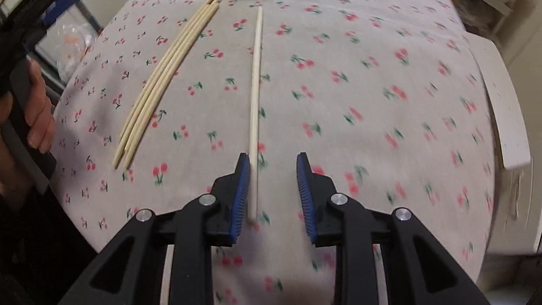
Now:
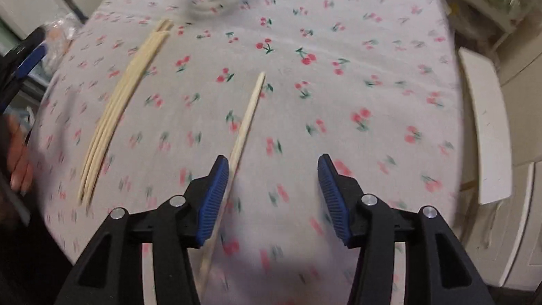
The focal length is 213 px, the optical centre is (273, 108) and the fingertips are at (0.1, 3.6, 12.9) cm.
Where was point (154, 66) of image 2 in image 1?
[209, 30]
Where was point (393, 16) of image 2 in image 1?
out of view
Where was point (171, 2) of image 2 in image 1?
out of view
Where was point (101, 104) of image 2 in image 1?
[148, 66]
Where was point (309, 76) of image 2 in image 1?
[354, 27]
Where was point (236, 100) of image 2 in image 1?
[299, 45]
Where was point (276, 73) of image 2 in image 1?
[327, 26]
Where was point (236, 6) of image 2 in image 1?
out of view
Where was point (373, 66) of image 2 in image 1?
[401, 22]
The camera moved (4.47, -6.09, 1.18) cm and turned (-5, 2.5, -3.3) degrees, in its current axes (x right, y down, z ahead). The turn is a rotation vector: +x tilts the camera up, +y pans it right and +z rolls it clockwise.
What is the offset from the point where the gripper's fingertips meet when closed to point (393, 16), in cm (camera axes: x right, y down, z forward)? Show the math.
In image 1: out of view, so can't triangulate
Depth by eye ≈ 18.3 cm
Right of the camera ≈ 12.7 cm
Down from the camera ≈ -9.8 cm
From the fingertips = (right, down, depth) - fingertips = (12.7, -9.8, 18.3) - (0.1, 3.6, 12.9) = (12.6, -13.4, 5.4) cm
Would closing now pinch that exact spot? no
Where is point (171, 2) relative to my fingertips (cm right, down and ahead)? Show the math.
In image 1: out of view, so can't triangulate
Depth by eye ≈ 21.1 cm
Right of the camera ≈ -12.3 cm
Down from the camera ≈ -12.8 cm
From the fingertips = (right, down, depth) - fingertips = (-12.3, -12.8, 21.1) - (0.1, 3.6, 12.9) = (-12.4, -16.4, 8.2) cm
Would closing now pinch that exact spot? no
